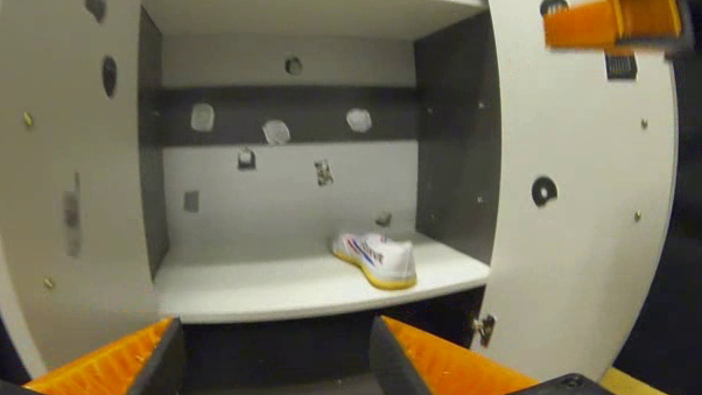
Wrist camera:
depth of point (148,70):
41.5 cm
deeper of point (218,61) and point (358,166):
Point (358,166)
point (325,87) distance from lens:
58.2 cm
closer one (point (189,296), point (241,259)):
Point (189,296)
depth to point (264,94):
55.5 cm
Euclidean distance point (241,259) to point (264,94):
29.8 cm
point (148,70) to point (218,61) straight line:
12.9 cm
